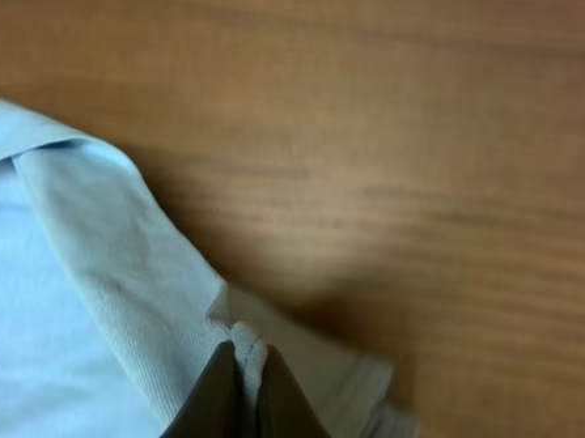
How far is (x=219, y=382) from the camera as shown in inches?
2.83

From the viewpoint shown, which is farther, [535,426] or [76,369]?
[76,369]

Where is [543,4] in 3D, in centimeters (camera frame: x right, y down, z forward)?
(13.3, -11.4, 23.7)

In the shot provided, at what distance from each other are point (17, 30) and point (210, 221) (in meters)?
0.193

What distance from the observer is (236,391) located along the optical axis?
0.249ft

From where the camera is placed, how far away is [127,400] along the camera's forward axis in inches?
9.21

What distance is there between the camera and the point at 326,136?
0.242 metres

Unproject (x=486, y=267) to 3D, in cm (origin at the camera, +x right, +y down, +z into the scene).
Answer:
(9.8, 2.5, 22.8)

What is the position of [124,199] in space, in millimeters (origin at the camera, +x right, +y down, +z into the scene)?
(-97, -11, 236)

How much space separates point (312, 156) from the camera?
0.241 meters

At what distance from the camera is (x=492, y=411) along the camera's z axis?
0.221 metres

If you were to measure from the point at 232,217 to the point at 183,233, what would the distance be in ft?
0.100

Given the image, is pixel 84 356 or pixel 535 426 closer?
pixel 535 426

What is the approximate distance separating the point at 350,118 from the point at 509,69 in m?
0.086

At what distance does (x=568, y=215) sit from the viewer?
0.226 metres

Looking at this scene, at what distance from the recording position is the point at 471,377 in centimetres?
22.3

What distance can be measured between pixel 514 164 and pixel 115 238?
0.217 meters

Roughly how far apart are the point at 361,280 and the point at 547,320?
0.091 m

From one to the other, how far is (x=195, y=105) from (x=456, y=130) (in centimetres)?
14.8

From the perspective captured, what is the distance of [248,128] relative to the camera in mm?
246
